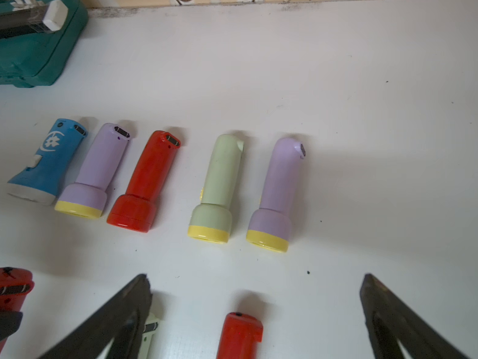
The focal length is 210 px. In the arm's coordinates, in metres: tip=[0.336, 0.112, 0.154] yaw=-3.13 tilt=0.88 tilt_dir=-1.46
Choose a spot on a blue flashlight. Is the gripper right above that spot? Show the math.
Blue flashlight: at (33, 185)
Spot straight below the gripper: (271, 277)
Offset right in the image ≈ -0.308 m
Offset up in the image ≈ 0.099 m
Image right, in the arm's axes = (cos(yaw), sin(yaw)) = (cos(-3.13), sin(-3.13)) = (-1.000, -0.012)
Image up, in the arm's axes = (-sin(yaw), cos(yaw)) = (0.012, -1.000)
Move = offset right × image right + offset up × image up = -0.308 × (-1.000, -0.012) + 0.099 × (0.012, -1.000) = (0.309, -0.095) m
New position = tip + move = (0.336, 0.112) + (0.309, -0.095) = (0.645, 0.017) m
Length of the move = √(0.309² + (-0.095)²) = 0.323 m
Lined up (within 0.02 m)? 0.323 ≥ 0.02, so no
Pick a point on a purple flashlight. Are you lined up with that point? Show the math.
Purple flashlight: at (269, 228)
Spot straight below the gripper: (271, 277)
Offset right in the image ≈ 0.001 m
Offset up in the image ≈ 0.043 m
Image right, in the arm's axes = (cos(yaw), sin(yaw)) = (cos(-3.13), sin(-3.13)) = (-1.000, -0.012)
Image up, in the arm's axes = (-sin(yaw), cos(yaw)) = (0.012, -1.000)
Move = offset right × image right + offset up × image up = 0.001 × (-1.000, -0.012) + 0.043 × (0.012, -1.000) = (0.000, -0.043) m
New position = tip + move = (0.336, 0.112) + (0.000, -0.043) = (0.336, 0.069) m
Length of the move = √(0.000² + (-0.043)²) = 0.043 m
Lined up (within 0.02 m)? 0.043 ≥ 0.02, so no
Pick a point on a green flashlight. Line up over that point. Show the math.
Green flashlight: at (210, 223)
Spot straight below the gripper: (271, 277)
Offset right in the image ≈ -0.062 m
Offset up in the image ≈ 0.050 m
Image right, in the arm's axes = (cos(yaw), sin(yaw)) = (cos(-3.13), sin(-3.13)) = (-1.000, -0.012)
Image up, in the arm's axes = (-sin(yaw), cos(yaw)) = (0.012, -1.000)
Move = offset right × image right + offset up × image up = -0.062 × (-1.000, -0.012) + 0.050 × (0.012, -1.000) = (0.063, -0.049) m
New position = tip + move = (0.336, 0.112) + (0.063, -0.049) = (0.399, 0.063) m
Length of the move = √(0.063² + (-0.049)²) = 0.080 m
Lined up already (within 0.02 m)? 0.080 ≥ 0.02, so no
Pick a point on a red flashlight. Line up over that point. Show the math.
Red flashlight: at (133, 212)
Spot straight below the gripper: (271, 277)
Offset right in the image ≈ -0.159 m
Offset up in the image ≈ 0.064 m
Image right, in the arm's axes = (cos(yaw), sin(yaw)) = (cos(-3.13), sin(-3.13)) = (-1.000, -0.012)
Image up, in the arm's axes = (-sin(yaw), cos(yaw)) = (0.012, -1.000)
Move = offset right × image right + offset up × image up = -0.159 × (-1.000, -0.012) + 0.064 × (0.012, -1.000) = (0.160, -0.062) m
New position = tip + move = (0.336, 0.112) + (0.160, -0.062) = (0.496, 0.050) m
Length of the move = √(0.160² + (-0.062)²) = 0.172 m
Lined up already (within 0.02 m)? 0.172 ≥ 0.02, so no
